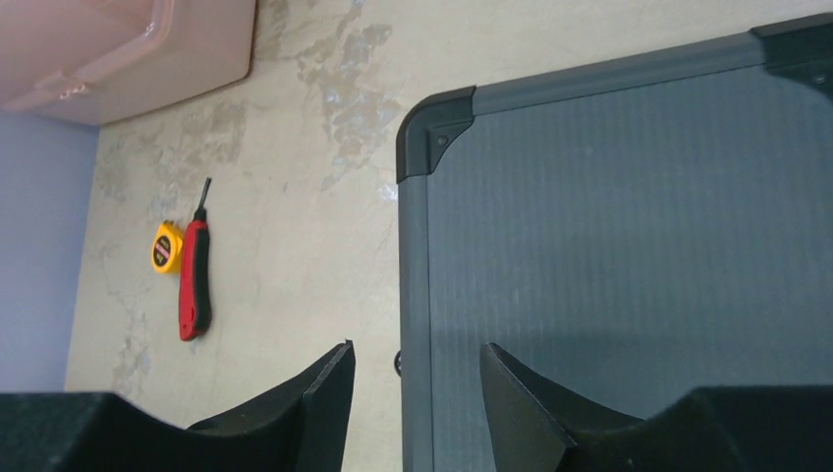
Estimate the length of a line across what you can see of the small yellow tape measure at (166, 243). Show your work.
Physical size ~ 6.7 cm
Opposite edges: (164, 273), (169, 221)
Size in the image = sqrt((169 - 164)**2 + (273 - 221)**2) = 52 px
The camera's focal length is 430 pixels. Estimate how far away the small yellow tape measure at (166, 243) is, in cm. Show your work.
Distance from the camera = focal length * physical size / size in the image = 430 * 6.7 / 52 = 55.4 cm
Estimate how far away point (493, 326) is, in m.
0.21
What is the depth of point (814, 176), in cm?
16.1
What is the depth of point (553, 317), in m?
0.20
